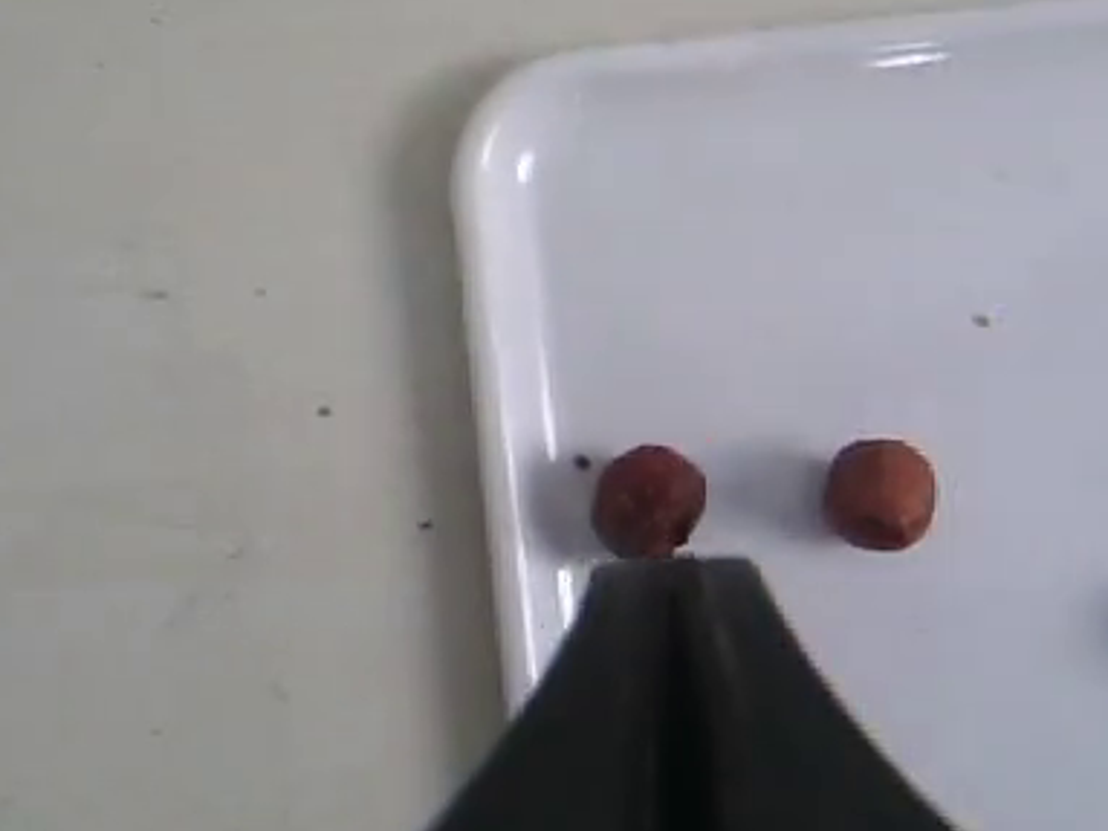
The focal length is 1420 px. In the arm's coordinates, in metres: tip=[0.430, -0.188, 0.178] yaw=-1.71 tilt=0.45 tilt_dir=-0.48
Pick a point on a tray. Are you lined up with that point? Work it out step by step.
Tray: at (985, 235)
Where the gripper would land: (519, 482)
Error right in the image ≈ 0.110 m
Error up in the image ≈ 0.058 m
Image right, in the arm's axes = (cos(yaw), sin(yaw)) = (cos(-1.71), sin(-1.71)) = (-0.139, -0.990)
Image up, in the arm's axes = (-sin(yaw), cos(yaw)) = (0.990, -0.139)
Move = error right × image right + error up × image up = 0.110 × (-0.139, -0.990) + 0.058 × (0.990, -0.139) = (0.042, -0.117) m
Target = tip + move = (0.430, -0.188) + (0.042, -0.117) = (0.472, -0.305) m
Length of the move = √(0.042² + (-0.117)²) = 0.124 m
Lined up (within 0.02 m)? 0.124 ≥ 0.02, so no
